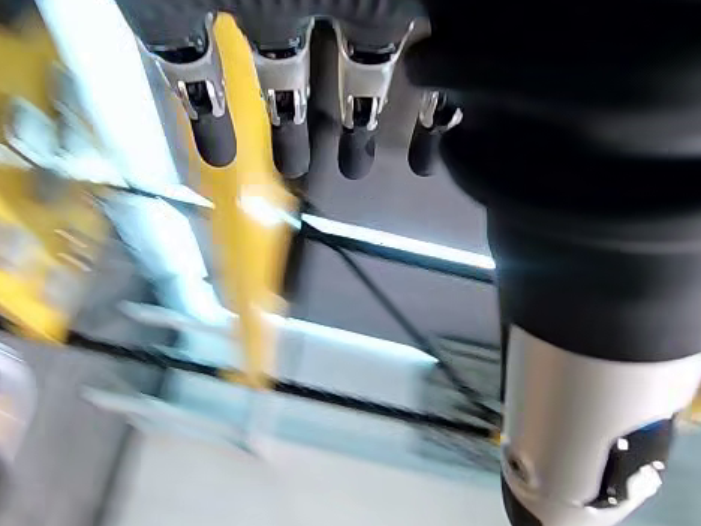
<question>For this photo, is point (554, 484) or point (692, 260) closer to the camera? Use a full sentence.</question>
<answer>From the camera's viewpoint, the closer of point (554, 484) and point (692, 260) is point (692, 260).</answer>
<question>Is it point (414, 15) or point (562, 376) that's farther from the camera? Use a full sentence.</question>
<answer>Measured from the camera, the farther of point (414, 15) and point (562, 376) is point (562, 376).</answer>
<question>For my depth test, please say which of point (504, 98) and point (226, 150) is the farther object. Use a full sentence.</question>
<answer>Of the pair point (504, 98) and point (226, 150), the one farther out is point (226, 150).</answer>
